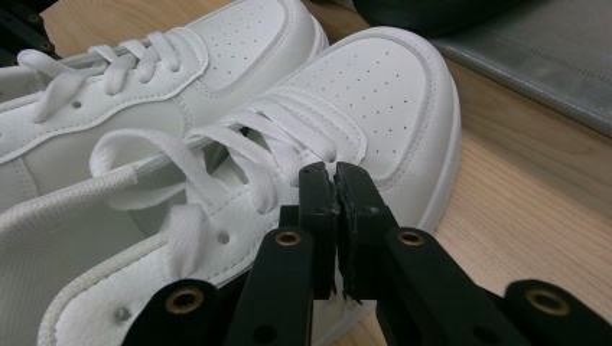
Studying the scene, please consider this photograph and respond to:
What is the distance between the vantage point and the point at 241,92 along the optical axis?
0.175 meters

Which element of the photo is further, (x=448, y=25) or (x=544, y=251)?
(x=448, y=25)

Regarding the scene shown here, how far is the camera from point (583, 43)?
0.600 feet

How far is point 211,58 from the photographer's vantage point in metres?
0.172

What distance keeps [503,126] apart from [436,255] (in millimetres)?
148

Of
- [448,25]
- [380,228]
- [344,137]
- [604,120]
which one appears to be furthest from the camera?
[448,25]

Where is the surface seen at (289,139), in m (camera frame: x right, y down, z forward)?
(-0.007, -0.014, 0.136)

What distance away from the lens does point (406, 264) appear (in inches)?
2.49

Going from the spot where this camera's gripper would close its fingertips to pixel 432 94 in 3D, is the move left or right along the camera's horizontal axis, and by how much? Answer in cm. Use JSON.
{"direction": "right", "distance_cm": 5.0}

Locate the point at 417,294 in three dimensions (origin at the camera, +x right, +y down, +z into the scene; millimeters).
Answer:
(20, 22, 56)

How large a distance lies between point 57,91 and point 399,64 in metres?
0.166

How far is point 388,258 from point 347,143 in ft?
0.230

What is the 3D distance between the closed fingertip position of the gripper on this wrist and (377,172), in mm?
21

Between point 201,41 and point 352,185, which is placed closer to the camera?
point 352,185

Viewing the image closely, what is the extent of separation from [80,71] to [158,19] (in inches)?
8.09

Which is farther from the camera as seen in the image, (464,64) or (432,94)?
(464,64)

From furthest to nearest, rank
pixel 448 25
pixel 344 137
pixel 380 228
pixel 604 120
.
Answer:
pixel 448 25
pixel 604 120
pixel 344 137
pixel 380 228

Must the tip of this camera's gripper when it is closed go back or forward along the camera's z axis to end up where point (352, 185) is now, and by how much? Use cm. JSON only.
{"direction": "back", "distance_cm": 2.1}

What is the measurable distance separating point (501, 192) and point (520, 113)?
0.052 meters

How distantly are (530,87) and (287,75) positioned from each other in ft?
0.454

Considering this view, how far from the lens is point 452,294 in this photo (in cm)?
5.5

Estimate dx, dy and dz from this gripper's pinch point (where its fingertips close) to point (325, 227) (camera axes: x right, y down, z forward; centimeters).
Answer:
(-0.4, 0.7, -3.4)

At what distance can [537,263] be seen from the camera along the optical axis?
14.3cm

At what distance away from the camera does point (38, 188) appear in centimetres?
13.8

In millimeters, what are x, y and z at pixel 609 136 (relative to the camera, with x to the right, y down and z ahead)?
(155, -19, 159)

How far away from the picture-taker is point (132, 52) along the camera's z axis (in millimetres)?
169

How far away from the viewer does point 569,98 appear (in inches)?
6.60
